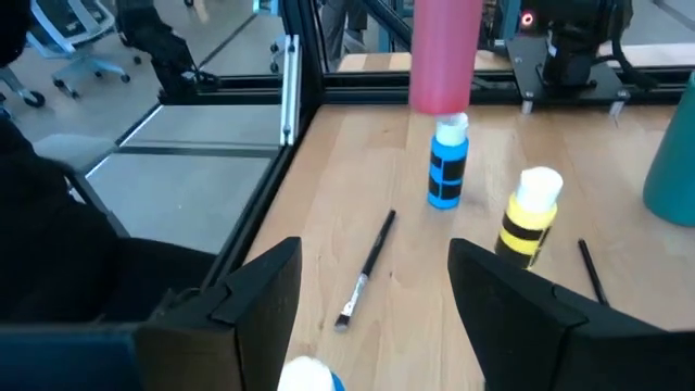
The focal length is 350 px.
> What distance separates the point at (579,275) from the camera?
11.6in
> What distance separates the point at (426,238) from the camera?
13.4in
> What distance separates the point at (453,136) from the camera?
12.2in
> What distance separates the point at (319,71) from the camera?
20.7in
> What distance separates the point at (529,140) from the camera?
16.9in
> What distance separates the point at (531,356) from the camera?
2.7in
